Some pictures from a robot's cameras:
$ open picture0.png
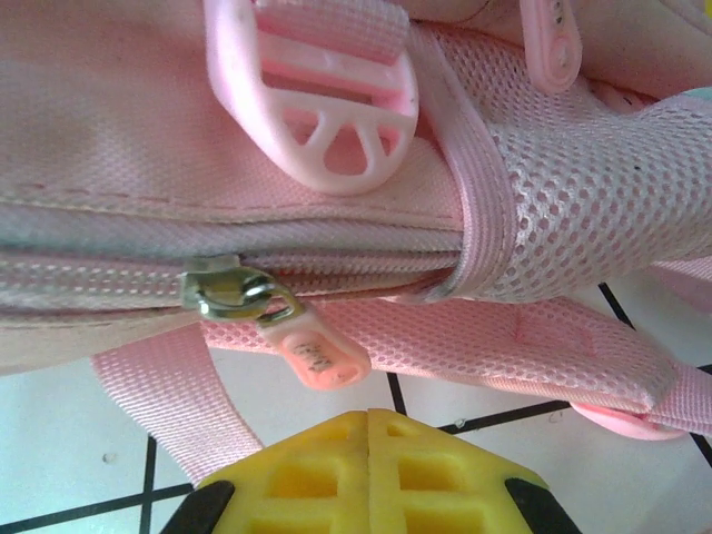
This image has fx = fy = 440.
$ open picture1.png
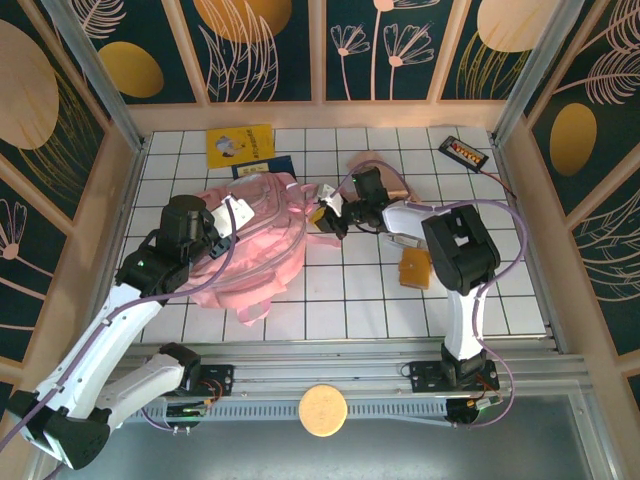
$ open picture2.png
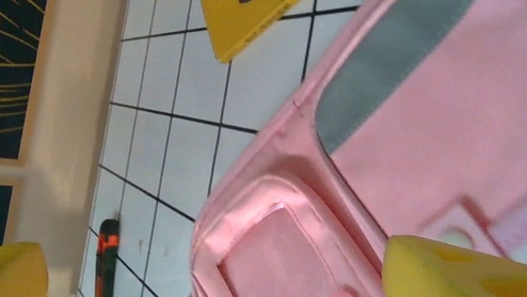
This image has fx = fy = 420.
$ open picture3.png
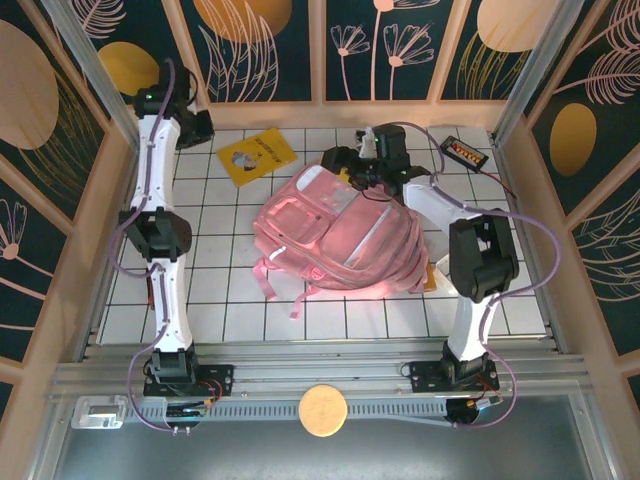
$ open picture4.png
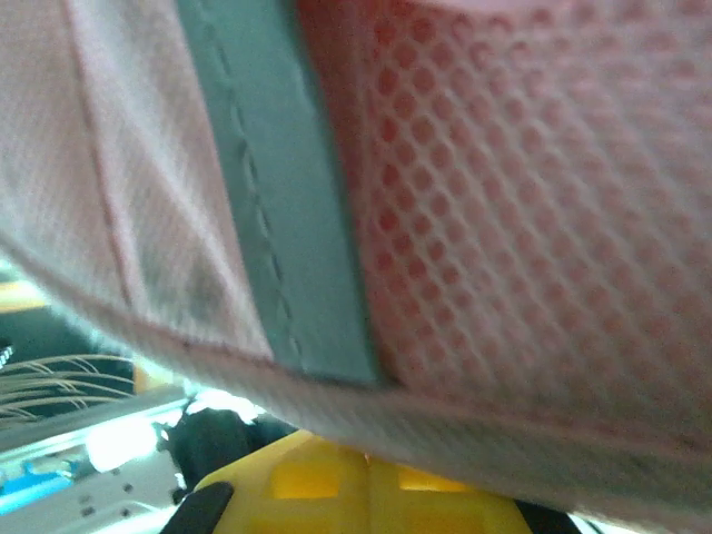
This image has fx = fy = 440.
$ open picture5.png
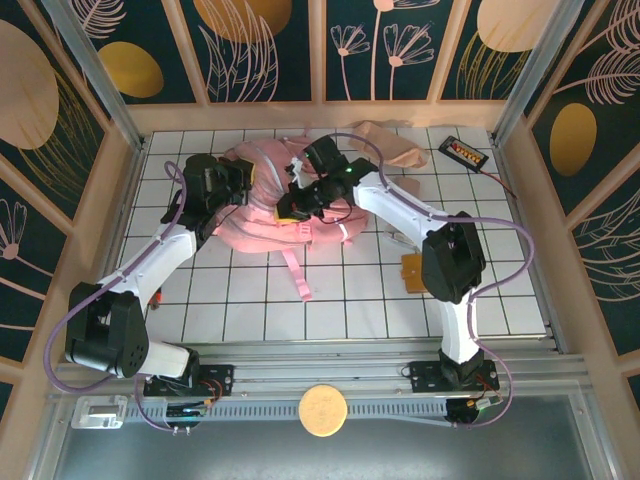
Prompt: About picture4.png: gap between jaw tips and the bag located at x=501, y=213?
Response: 57 mm.

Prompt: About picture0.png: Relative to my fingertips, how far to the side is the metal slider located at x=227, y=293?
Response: Left by 20 mm.

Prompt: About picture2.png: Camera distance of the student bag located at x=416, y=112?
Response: 185 mm.

